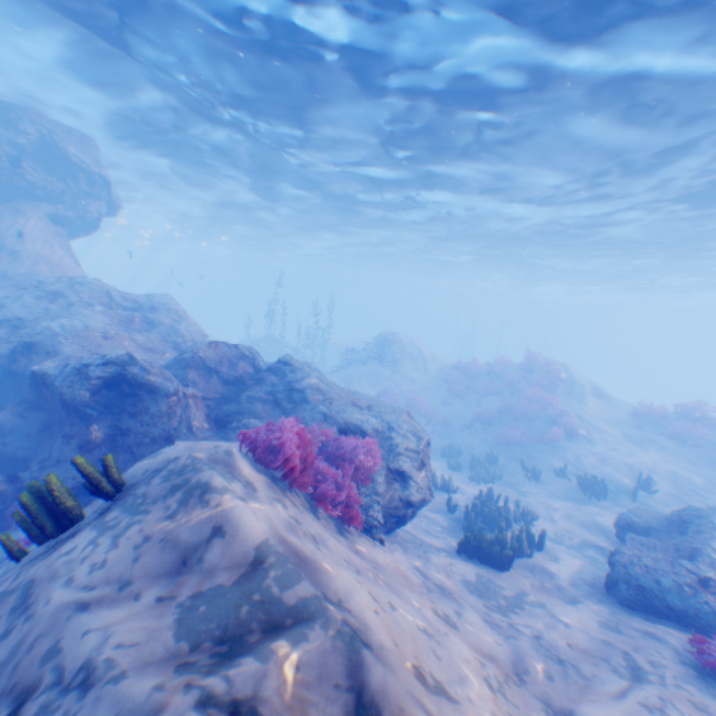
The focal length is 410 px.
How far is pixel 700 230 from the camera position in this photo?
73.7 feet

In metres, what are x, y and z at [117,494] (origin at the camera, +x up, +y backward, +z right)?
(-1.72, -5.31, -3.05)

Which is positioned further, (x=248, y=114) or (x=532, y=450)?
(x=532, y=450)

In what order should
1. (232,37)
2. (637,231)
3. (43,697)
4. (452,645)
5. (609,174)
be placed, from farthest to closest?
1. (637,231)
2. (609,174)
3. (232,37)
4. (452,645)
5. (43,697)

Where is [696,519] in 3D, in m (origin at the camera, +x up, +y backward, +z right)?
(-3.88, -9.80, 8.16)

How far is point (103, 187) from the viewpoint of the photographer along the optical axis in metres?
19.8

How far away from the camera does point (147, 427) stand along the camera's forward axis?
8.54 meters

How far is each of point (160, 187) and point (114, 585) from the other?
3017cm

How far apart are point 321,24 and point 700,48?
928 cm

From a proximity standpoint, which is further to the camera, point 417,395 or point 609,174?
point 417,395

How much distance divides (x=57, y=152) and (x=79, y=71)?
5152mm

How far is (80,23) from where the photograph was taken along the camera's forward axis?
450 inches

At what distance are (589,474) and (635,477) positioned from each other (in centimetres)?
162

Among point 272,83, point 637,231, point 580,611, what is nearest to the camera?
point 580,611

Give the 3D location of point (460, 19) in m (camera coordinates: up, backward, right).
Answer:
(8.16, -9.39, 2.47)

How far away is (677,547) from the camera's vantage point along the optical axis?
9087 mm

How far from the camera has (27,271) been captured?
1695 centimetres

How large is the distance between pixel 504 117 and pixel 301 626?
1547 cm

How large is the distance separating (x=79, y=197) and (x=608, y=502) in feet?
86.3

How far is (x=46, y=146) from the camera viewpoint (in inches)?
700

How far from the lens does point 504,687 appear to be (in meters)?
4.66

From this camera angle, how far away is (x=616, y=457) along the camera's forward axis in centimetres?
1748

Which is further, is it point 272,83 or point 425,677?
point 272,83
